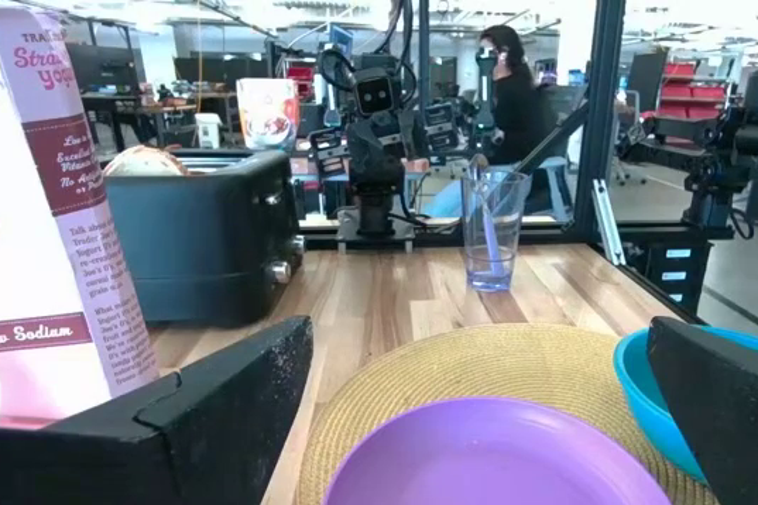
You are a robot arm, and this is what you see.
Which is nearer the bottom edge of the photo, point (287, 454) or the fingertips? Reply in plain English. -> Point (287, 454) is closer to the bottom edge than the fingertips.
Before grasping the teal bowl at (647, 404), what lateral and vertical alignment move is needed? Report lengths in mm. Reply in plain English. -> In the plane perpendicular to the gripper's axis, the tool must move to align with the teal bowl by 116 millimetres right and 128 millimetres down.
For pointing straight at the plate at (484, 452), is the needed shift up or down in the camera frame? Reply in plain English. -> Per the wrist feed, pointing the jaws at the plate at (484, 452) needs a move down.
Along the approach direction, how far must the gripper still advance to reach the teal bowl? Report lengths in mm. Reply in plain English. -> The forward offset of the teal bowl from the gripper's fingertips along the tool axis is 140 millimetres.
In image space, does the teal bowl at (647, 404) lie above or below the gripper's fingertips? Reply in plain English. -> In the picture, the teal bowl at (647, 404) is below the gripper's fingertips.
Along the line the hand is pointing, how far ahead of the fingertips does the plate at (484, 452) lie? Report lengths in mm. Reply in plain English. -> The gripper's remaining advance to be level with the plate at (484, 452) is 162 millimetres.
